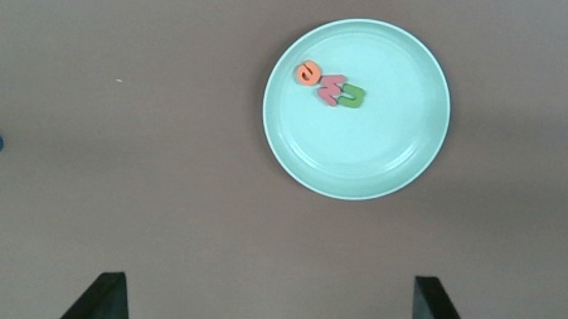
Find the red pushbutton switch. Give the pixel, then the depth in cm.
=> I can't see the red pushbutton switch here.
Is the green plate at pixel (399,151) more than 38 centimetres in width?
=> no
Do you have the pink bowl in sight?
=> no
